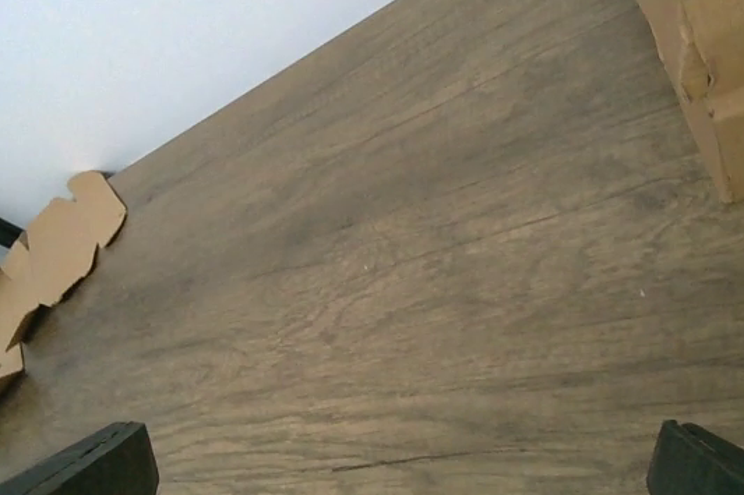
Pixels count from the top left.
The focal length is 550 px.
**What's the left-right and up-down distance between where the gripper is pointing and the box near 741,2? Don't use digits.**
Right ten centimetres / up seven centimetres.

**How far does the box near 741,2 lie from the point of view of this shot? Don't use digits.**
Fifteen centimetres.

